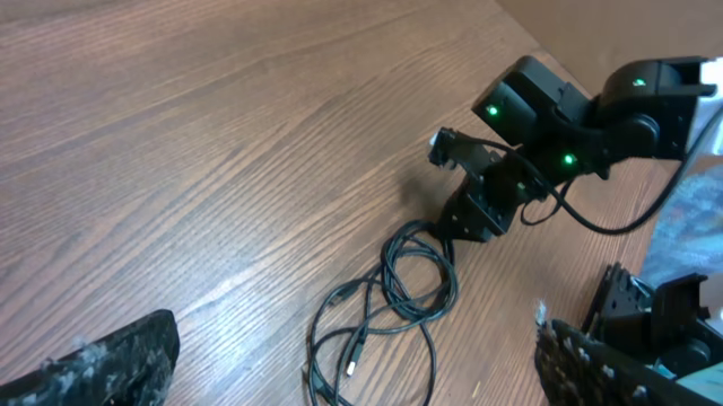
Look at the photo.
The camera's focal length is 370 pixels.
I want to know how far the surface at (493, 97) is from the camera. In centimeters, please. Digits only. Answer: 34.3
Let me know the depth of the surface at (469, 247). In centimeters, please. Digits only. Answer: 51.1
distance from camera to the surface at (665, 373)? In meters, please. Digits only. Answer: 0.414
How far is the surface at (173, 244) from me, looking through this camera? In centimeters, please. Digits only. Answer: 36.6
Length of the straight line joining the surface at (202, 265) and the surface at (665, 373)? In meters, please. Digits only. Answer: 0.525
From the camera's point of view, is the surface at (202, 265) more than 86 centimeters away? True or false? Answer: False.
